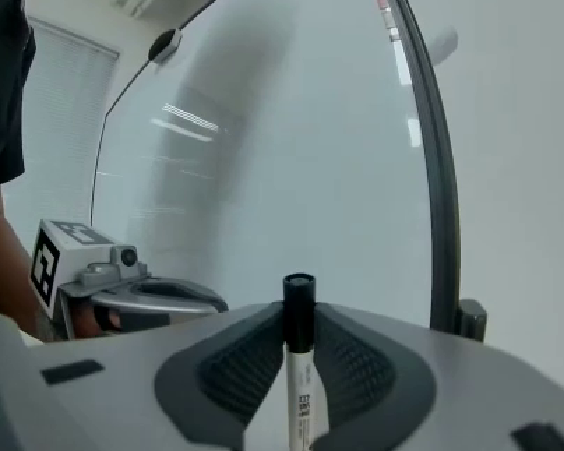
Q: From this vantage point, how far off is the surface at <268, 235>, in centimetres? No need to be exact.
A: Around 23 cm.
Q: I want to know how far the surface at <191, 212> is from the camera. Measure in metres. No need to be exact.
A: Looks like 0.31 m.
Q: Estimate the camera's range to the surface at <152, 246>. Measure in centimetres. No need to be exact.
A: It's roughly 40 cm from the lens.
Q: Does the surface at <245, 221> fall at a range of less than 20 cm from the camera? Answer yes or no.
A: No.
